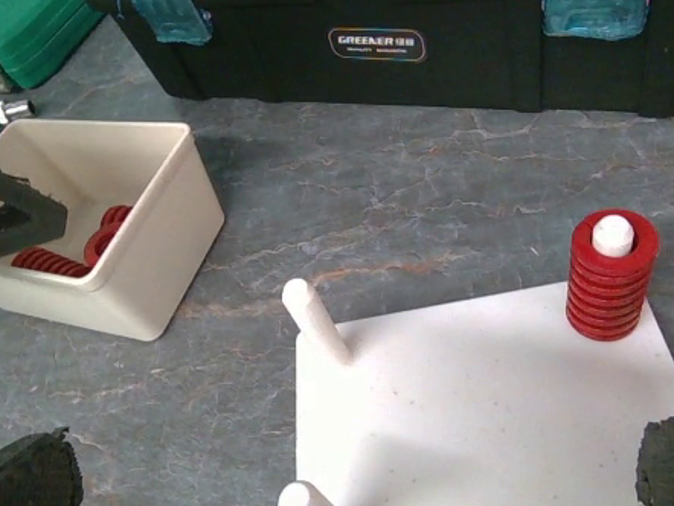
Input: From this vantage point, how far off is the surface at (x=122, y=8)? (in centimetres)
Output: 37.9 cm
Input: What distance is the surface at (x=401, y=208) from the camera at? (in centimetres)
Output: 33.3 cm
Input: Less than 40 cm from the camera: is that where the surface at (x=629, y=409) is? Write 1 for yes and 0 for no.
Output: 1
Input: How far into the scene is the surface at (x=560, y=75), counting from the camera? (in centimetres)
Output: 31.8 cm
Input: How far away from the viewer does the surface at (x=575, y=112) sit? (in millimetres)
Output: 341 mm
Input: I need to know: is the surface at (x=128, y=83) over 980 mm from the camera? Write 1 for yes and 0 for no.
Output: 0
